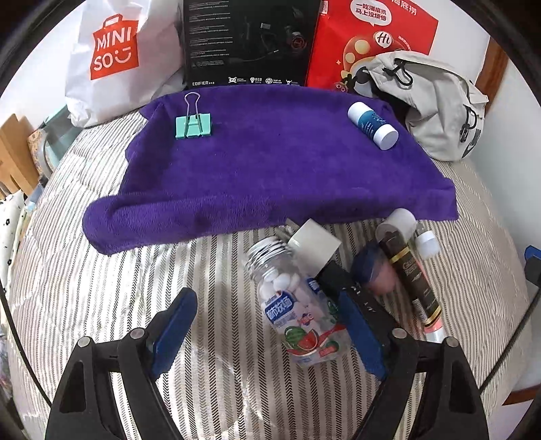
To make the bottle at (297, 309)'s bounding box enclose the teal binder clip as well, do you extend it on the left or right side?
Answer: left
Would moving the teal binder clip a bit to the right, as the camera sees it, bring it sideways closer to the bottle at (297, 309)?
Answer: yes
